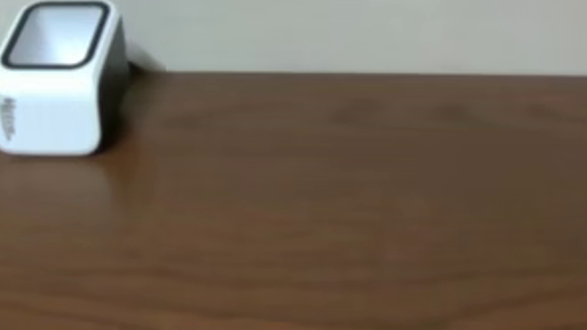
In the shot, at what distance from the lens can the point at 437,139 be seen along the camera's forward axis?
503 mm

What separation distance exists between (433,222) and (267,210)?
0.107m

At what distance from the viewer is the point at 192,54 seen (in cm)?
59.9

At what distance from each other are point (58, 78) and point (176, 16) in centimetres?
16.2

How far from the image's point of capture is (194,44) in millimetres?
595

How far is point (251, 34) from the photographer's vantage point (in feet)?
1.925

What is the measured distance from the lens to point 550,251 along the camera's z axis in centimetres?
38.2

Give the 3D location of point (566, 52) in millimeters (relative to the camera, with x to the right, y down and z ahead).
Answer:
(247, -102, 582)

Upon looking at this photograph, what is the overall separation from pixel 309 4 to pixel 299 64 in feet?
0.189

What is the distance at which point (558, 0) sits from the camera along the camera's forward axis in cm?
55.8

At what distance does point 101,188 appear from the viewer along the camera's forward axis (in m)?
0.446

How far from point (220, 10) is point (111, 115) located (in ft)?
0.484

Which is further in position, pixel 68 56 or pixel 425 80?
pixel 425 80

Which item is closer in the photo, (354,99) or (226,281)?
(226,281)

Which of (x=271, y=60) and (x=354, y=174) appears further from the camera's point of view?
(x=271, y=60)

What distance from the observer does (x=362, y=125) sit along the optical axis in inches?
20.63

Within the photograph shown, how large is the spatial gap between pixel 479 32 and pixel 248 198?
0.922 ft

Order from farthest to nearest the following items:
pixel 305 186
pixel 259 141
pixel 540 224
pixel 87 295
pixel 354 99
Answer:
pixel 354 99 → pixel 259 141 → pixel 305 186 → pixel 540 224 → pixel 87 295

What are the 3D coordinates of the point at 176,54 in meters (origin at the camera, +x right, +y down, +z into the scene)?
(-0.109, -0.104, 0.600)

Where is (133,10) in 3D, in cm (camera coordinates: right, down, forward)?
(-14.5, -14.0, 58.0)

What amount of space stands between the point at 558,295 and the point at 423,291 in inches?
2.87

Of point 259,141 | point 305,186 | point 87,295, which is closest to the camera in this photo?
point 87,295

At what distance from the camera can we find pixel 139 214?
0.420 metres
